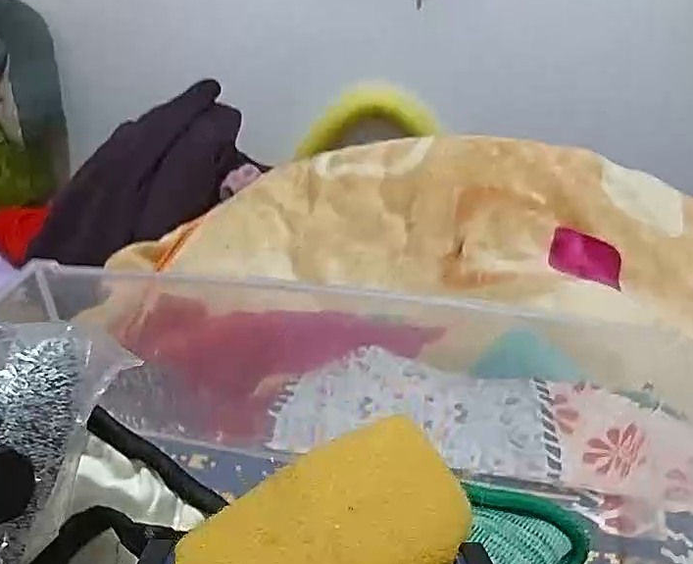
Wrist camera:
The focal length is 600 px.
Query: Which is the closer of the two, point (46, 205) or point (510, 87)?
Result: Comparing point (46, 205) with point (510, 87), the nearer to the camera is point (510, 87).
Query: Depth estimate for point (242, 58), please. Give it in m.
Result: In this image, the depth of point (242, 58) is roughly 1.5 metres.
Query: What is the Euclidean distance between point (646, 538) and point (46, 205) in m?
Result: From point (646, 538) to point (46, 205) it is 1.8 metres.
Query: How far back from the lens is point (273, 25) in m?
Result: From where the picture was taken, point (273, 25) is about 1.4 metres away.
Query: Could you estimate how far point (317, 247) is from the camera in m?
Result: The image puts point (317, 247) at a depth of 0.7 metres.
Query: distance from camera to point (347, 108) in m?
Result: The camera is separated from point (347, 108) by 1.5 metres.
